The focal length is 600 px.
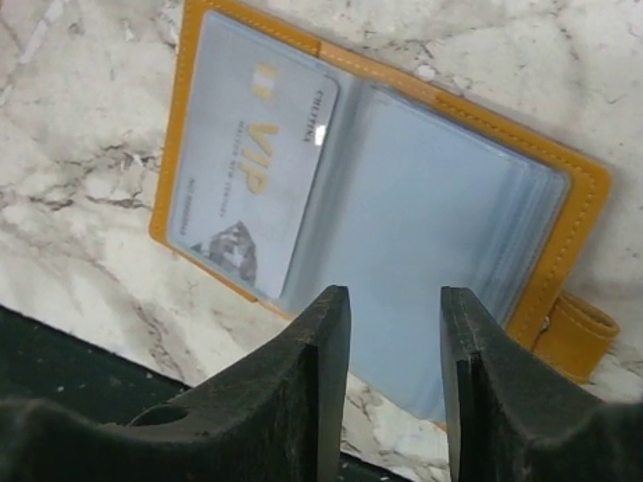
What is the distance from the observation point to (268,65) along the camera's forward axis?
0.660 feet

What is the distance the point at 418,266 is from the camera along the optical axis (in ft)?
0.612

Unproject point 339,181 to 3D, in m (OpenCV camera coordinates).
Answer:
(0.007, -0.019, 0.196)

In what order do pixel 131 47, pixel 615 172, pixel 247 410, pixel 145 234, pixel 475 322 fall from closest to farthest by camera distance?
pixel 247 410
pixel 475 322
pixel 615 172
pixel 131 47
pixel 145 234

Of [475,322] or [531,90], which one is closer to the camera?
[475,322]

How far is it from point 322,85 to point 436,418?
11.4 centimetres

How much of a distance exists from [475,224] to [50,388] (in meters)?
0.270

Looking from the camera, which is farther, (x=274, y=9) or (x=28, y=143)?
(x=28, y=143)

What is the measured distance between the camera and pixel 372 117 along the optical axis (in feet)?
0.593

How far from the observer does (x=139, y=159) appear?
10.29 inches

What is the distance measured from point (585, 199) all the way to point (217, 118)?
0.129 m

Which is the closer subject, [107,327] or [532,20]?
[532,20]

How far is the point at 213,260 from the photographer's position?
0.790 feet

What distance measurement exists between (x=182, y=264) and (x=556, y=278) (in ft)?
0.523

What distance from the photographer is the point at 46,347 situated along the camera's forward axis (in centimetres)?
33.9

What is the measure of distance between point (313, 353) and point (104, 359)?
0.792 feet

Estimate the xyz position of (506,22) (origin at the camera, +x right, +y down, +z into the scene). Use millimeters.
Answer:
(53, -63, 164)

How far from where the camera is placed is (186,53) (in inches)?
8.84

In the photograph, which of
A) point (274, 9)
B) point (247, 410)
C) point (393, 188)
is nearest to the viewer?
point (247, 410)

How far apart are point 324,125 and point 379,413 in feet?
0.363

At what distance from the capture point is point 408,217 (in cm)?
18.3

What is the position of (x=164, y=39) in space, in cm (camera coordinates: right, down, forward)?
(-5.7, -7.6, 23.6)

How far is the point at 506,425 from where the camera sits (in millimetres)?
65
